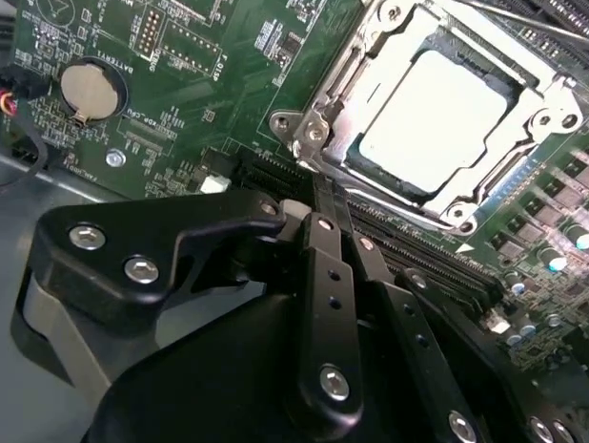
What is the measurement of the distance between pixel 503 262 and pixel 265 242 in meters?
0.131

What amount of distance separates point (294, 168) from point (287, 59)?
0.042 meters

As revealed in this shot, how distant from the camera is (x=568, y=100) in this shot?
0.136m

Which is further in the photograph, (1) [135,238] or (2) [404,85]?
(2) [404,85]

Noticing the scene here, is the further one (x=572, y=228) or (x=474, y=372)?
(x=572, y=228)

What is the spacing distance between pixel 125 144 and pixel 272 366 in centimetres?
11.9

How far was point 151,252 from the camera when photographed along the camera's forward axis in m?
0.074

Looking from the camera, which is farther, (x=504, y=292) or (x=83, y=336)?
(x=504, y=292)

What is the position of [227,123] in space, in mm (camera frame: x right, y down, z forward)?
(-26, -38, 145)

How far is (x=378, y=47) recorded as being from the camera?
12.5 centimetres

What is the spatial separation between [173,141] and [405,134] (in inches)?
3.52

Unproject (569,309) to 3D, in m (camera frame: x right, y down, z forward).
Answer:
(0.144, 0.046, 0.196)

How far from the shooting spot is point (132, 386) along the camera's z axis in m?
0.054

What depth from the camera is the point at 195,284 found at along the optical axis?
0.327 feet

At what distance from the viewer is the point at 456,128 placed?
13.7 centimetres

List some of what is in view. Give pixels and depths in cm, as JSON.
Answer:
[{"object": "cpu cover", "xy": [328, 110], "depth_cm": 13.7}, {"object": "thin metal rod", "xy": [526, 20], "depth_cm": 12.3}, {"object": "coin battery", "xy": [89, 90], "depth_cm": 13.3}]

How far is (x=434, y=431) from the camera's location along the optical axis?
0.204ft

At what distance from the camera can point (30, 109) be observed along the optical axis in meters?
0.144
